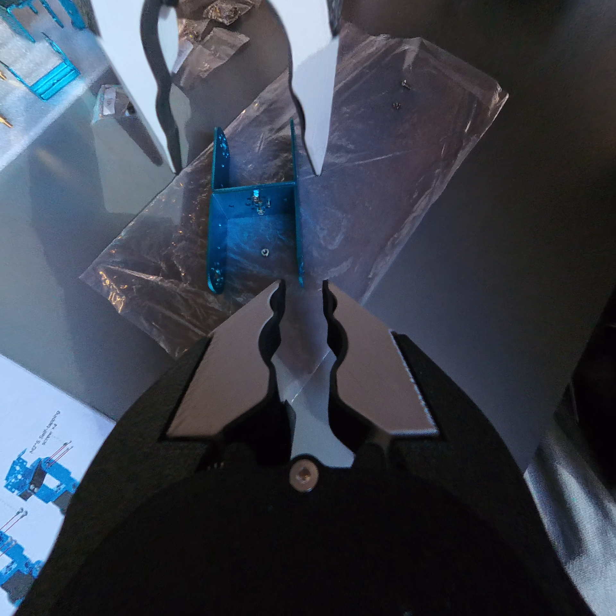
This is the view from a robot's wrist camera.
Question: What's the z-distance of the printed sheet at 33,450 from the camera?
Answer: 15.3 centimetres

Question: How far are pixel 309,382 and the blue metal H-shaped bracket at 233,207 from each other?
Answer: 12.7 centimetres

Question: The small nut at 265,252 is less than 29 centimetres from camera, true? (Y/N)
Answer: Y

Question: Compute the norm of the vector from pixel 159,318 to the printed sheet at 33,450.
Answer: 10.2 centimetres

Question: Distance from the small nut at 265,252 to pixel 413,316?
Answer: 10.6 centimetres

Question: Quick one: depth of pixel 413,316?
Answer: 15.8 centimetres

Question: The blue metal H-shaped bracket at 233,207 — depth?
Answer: 17.8 centimetres

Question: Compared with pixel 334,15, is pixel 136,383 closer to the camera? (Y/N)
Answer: N

